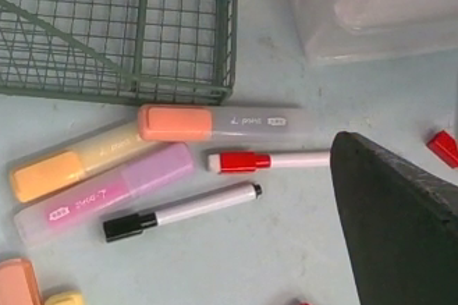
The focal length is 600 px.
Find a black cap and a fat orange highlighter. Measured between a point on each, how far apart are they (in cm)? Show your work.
Black cap: at (124, 226), depth ≈ 37.5 cm
Fat orange highlighter: at (170, 121), depth ≈ 37.6 cm
Offset in the image plane ≈ 7.1 cm
Depth offset = 37.6 − 37.5 = 0.1 cm
Straight-line distance = √(offset in the image plane² + depth offset²) = √(7.1² + 0.1²) = 7.1 cm
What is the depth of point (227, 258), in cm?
38.1
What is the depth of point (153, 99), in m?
0.410
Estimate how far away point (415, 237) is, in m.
0.100
